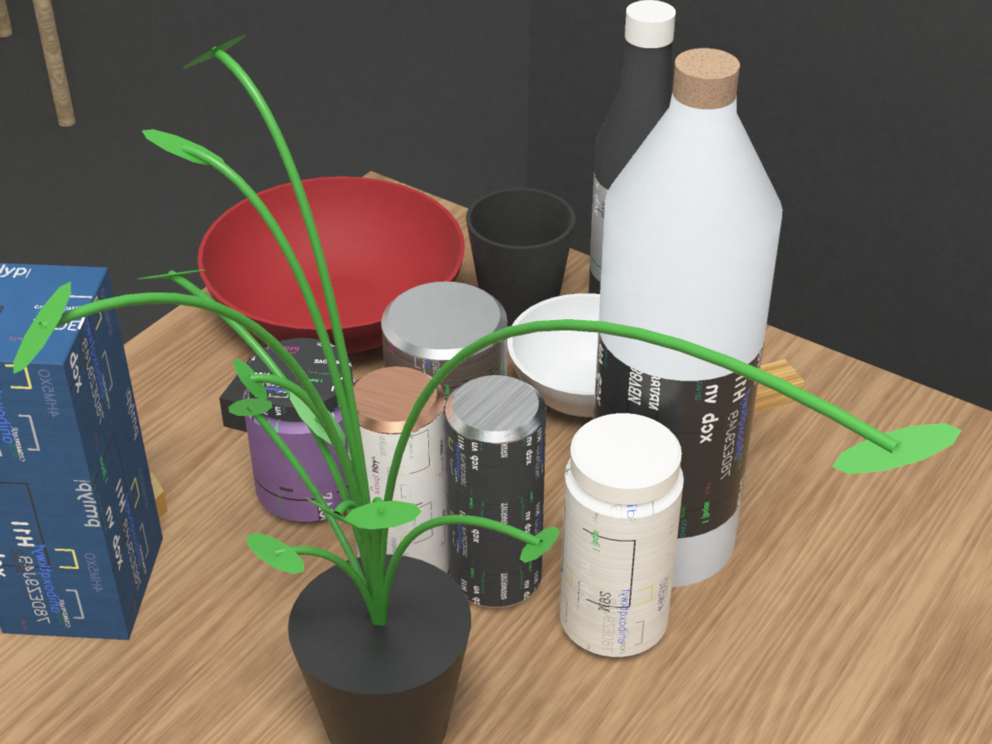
Between the surface at (731, 533) and the surface at (410, 264), how far is it? I need it in cm.
Answer:
34.2
Between the bowl at (358, 245) and the jar at (619, 534), how far is it? I need it in cm.
Answer:
42.1
Between the can at (495, 486) and the box at (70, 467), how far is it? I need it in cm.
Answer:
21.6
Between the surface at (423, 173) and the surface at (474, 54), how far is it? I need it in cm.
Answer:
41.4
Between the surface at (169, 310) and the surface at (460, 611), how far is it? I need it in cm.
Answer:
150.0
580 centimetres: is the surface at (423, 173) farther than that from the camera?
Answer:
no
Give the depth of the bowl at (358, 245) relative to the camera. I need it in cm.
Answer:
110.1
